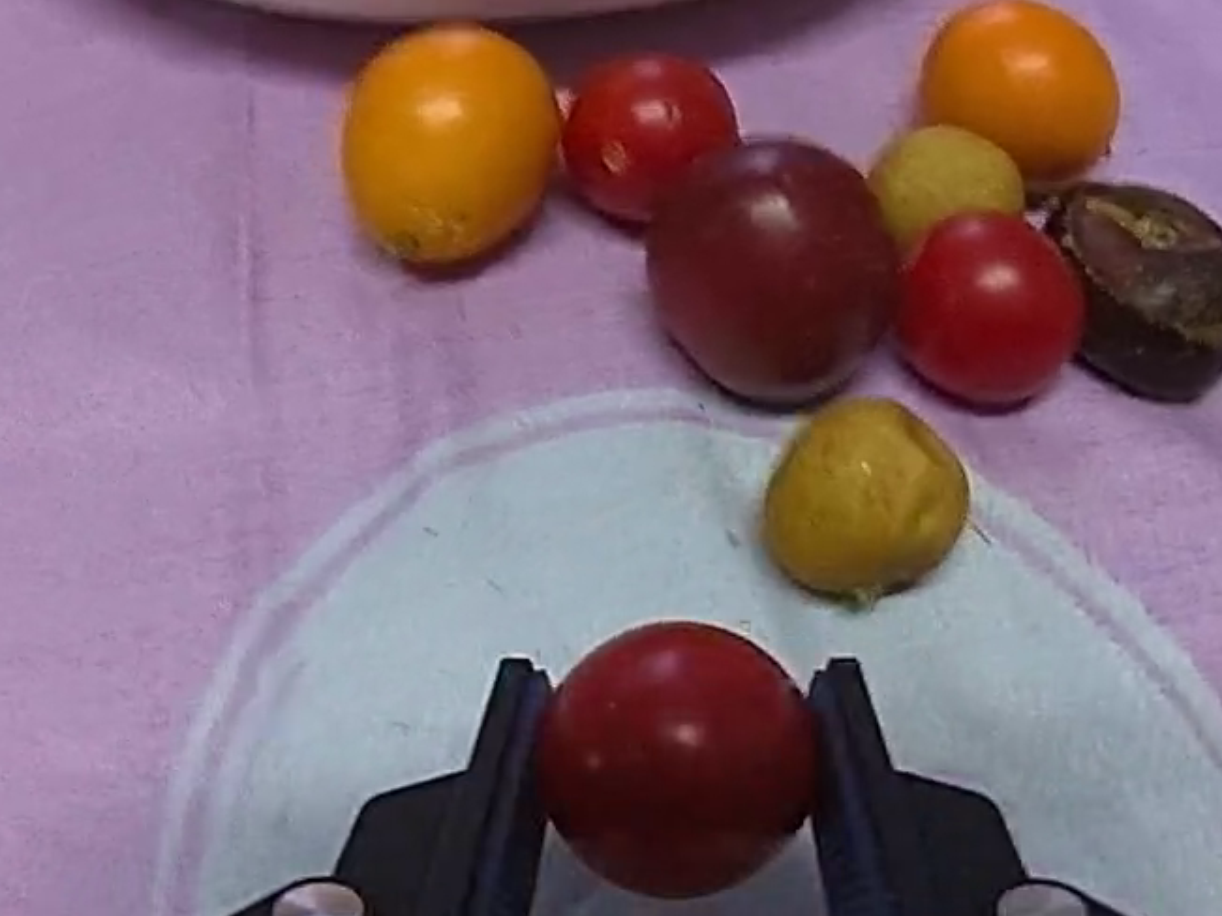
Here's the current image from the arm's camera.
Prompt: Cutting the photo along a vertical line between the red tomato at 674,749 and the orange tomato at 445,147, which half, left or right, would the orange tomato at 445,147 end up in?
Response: Left

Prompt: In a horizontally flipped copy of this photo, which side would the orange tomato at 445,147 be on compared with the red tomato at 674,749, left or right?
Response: Right

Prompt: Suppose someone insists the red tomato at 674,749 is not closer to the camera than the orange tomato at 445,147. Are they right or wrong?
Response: Wrong

